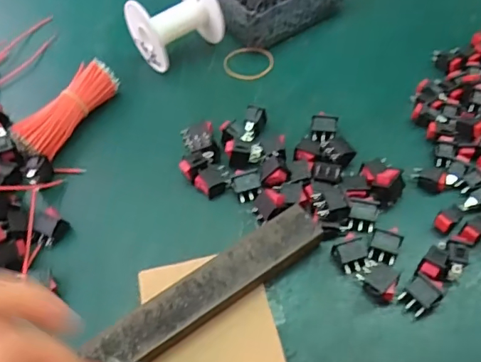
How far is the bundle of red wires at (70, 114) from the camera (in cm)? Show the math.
Endpoints: (106, 66), (23, 151)
True span ≈ 10.1 cm
Apparent span = √((106 - 23)² + (151 - 66)²) = 119 px
Focal length ≈ 490 px
Distance = focal length × true span / apparent span = 490 × 10.1 / 119 = 41.6 cm
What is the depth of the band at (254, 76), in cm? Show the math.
Endpoints: (222, 63), (274, 63)
True span ≈ 4.8 cm
Apparent span = 274 - 222 = 52 px
Distance = focal length × true span / apparent span = 490 × 4.8 / 52 = 45.2 cm
